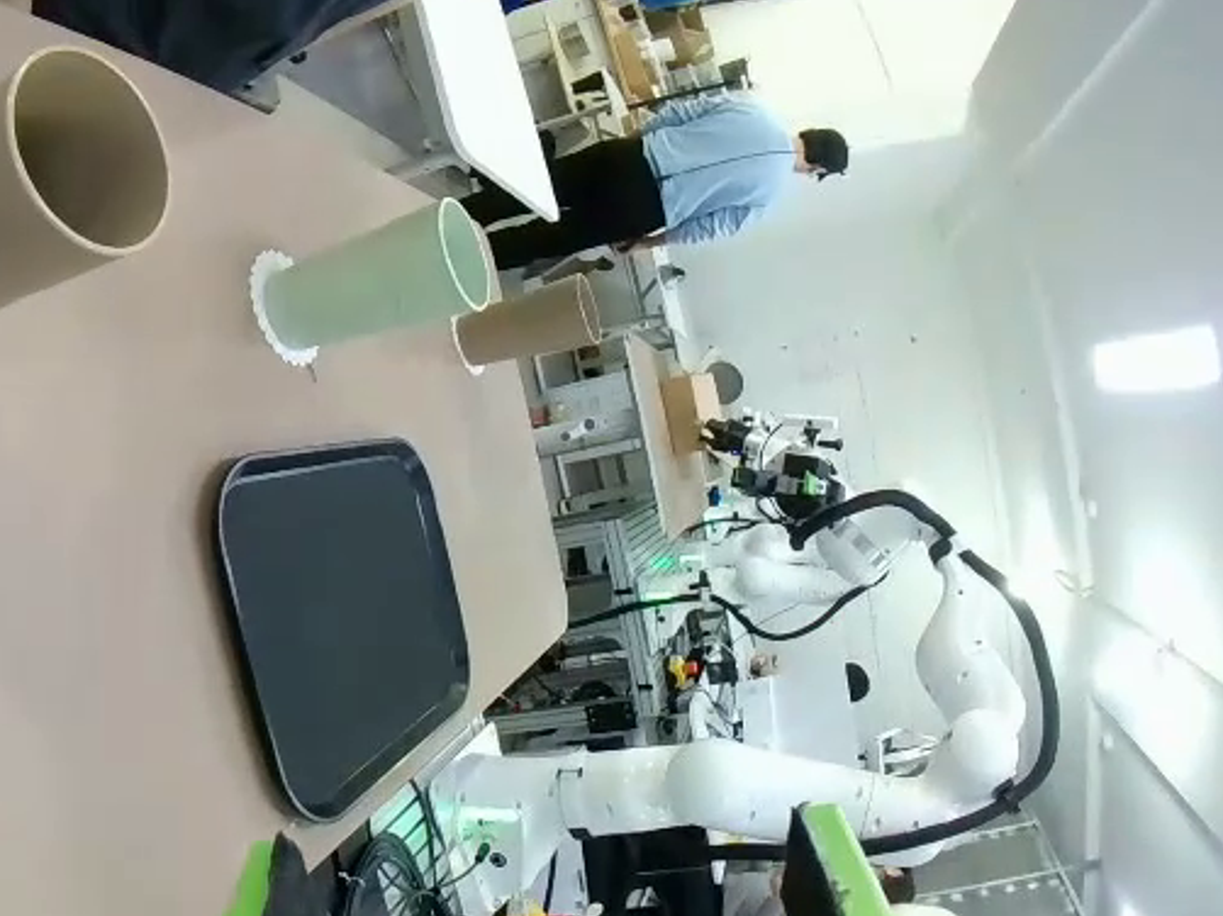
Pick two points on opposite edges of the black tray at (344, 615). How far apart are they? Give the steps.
True size: about 26.2 cm
Edges: (306, 450), (383, 773)
Size in pixels = sqrt((383 - 306)^2 + (773 - 450)^2) = 332 px
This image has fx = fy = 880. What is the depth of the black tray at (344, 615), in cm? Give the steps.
Depth = focal length * true size / size in pixels = 880 * 26.2 / 332 = 69.4 cm
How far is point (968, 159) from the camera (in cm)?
390.6
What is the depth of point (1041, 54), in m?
2.815
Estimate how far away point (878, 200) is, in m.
4.422
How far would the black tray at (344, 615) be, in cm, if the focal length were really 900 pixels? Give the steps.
Depth = focal length * true size / size in pixels = 900 * 26.2 / 332 = 71.0 cm
